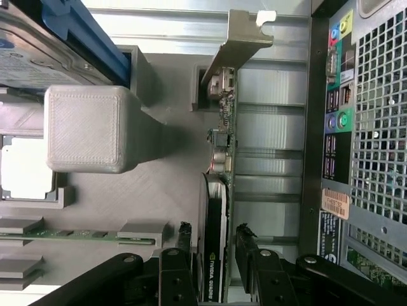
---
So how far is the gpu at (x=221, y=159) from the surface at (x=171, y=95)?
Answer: approx. 9.5 cm
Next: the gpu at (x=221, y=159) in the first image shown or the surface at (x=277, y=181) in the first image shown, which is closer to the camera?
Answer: the gpu at (x=221, y=159) in the first image shown
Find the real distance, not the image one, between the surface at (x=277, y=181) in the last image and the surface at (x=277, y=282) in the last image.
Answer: approx. 15.2 cm
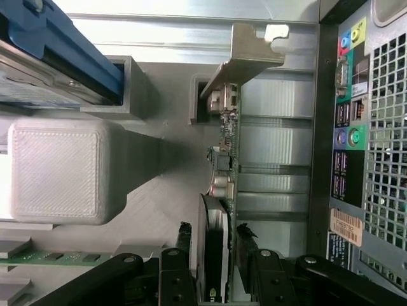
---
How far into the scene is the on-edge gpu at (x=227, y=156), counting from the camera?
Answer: approx. 13.5 cm
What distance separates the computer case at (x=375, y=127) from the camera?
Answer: approx. 14.7 cm
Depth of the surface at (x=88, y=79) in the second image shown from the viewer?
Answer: approx. 12.5 cm
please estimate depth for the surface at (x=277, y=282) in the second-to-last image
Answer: approx. 8.3 cm
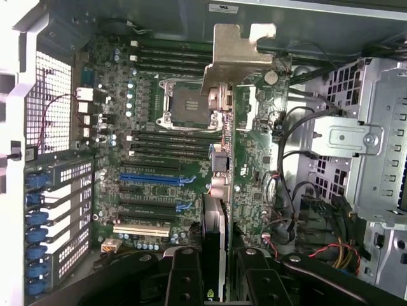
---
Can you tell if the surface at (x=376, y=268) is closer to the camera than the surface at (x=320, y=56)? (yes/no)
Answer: yes
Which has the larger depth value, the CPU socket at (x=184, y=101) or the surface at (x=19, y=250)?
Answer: the CPU socket at (x=184, y=101)
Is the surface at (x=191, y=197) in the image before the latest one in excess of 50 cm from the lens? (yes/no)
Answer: no
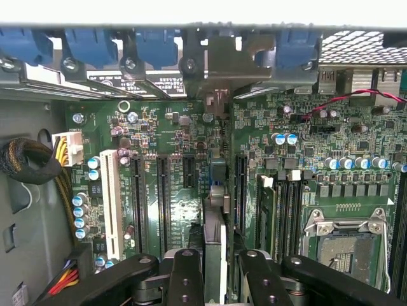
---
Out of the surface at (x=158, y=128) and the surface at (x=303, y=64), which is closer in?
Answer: the surface at (x=303, y=64)
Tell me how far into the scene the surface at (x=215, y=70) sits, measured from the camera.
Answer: approx. 8.7 cm
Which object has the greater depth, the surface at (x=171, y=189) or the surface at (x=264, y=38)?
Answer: the surface at (x=171, y=189)
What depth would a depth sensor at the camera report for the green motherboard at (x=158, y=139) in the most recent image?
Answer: approx. 20.0 cm
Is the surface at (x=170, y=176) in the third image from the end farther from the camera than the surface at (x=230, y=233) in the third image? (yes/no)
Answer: yes
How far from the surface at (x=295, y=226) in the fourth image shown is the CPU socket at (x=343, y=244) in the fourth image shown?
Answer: approx. 4.8 cm
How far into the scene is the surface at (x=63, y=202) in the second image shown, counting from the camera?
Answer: approx. 6.4 cm
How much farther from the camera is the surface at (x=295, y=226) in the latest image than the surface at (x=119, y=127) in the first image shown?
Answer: 13.5 cm
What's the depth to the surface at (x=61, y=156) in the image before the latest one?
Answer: approx. 32.5 cm
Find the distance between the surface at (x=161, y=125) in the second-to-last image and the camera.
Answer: approx. 37.9 cm
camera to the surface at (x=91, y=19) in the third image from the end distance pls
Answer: approx. 20.7 cm
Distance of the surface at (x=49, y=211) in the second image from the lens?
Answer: approx. 6.4 cm
